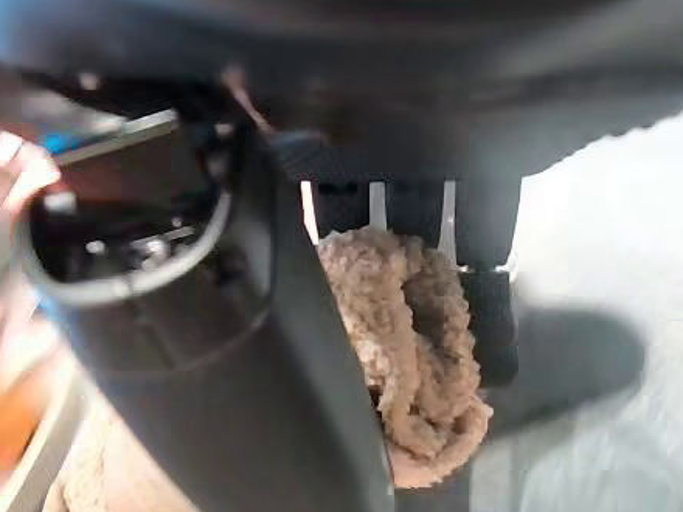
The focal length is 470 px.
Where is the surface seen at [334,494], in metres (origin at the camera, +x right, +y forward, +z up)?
(-0.001, 0.077, -0.041)

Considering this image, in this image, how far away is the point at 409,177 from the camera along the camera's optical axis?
0.08 metres

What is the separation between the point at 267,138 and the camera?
0.227 ft

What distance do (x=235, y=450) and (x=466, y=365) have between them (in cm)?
5.4

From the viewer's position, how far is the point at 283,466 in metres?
0.07

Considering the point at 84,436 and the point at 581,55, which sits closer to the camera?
the point at 581,55

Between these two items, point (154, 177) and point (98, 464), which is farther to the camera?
point (98, 464)

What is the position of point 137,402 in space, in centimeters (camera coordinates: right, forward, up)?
(-2.7, 6.2, -1.9)

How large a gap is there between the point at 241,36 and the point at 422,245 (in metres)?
0.07

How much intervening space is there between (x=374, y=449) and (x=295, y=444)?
0.02 m

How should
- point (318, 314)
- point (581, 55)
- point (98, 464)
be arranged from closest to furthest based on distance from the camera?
point (581, 55) < point (318, 314) < point (98, 464)

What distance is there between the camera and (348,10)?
0.05 metres

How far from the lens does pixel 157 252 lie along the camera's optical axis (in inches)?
2.42

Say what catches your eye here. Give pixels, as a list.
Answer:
- cloth (409,343)

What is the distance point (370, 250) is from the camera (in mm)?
103

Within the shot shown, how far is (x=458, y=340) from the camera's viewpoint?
10.2cm

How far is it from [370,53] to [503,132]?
0.070 ft

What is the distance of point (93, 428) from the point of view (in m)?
0.14
